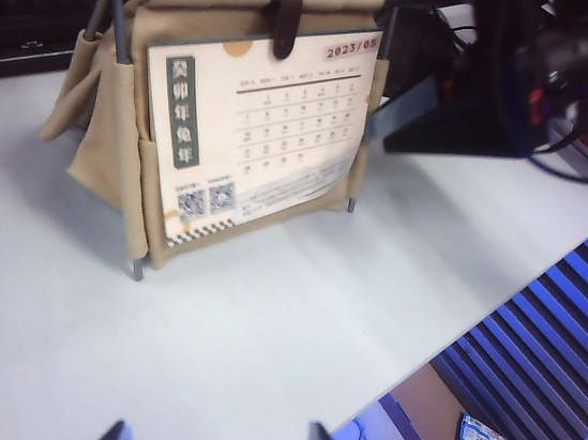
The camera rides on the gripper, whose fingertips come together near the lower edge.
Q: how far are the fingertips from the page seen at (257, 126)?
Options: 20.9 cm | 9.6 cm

20.9 cm

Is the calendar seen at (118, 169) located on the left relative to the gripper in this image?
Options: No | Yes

Yes

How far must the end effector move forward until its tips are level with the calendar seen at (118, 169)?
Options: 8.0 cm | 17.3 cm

17.3 cm

